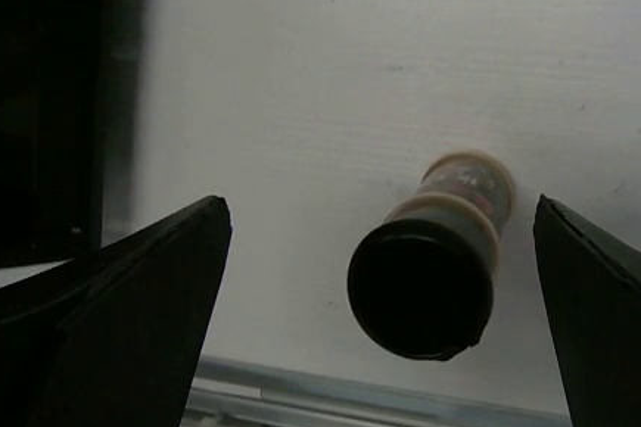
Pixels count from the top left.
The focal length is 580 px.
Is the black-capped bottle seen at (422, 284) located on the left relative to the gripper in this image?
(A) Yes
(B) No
B
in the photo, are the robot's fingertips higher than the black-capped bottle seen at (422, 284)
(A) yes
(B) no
A
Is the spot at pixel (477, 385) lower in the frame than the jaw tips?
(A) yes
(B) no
A
